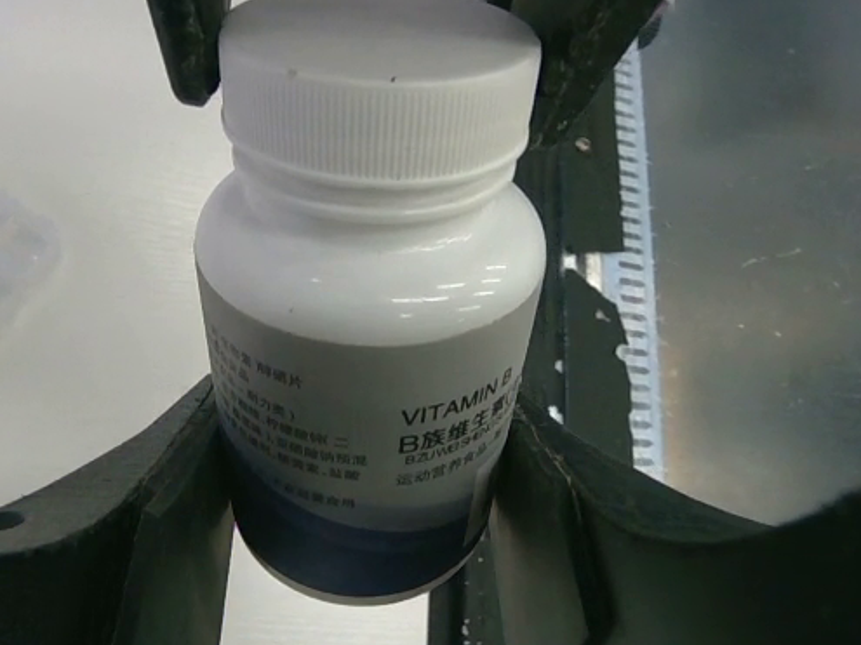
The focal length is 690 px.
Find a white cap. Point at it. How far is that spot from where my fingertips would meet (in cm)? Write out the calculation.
Where the fingertips would meet: at (361, 393), depth ≈ 14.9 cm
White cap: at (359, 84), depth ≈ 7.0 cm
Forward = object depth − fingertip depth = 7.0 − 14.9 = -7.9 cm
Right of the fingertips ≈ 0.2 cm
Down from the fingertips ≈ -4.1 cm
Total distance = √(forward² + right² + down²) = √((-7.9)² + 0.2² + (-4.1)²) = 8.9 cm
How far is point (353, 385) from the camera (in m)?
0.088
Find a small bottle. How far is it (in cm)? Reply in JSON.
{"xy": [369, 249], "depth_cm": 8.2}
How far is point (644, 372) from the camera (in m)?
0.411
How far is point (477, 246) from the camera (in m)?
0.087
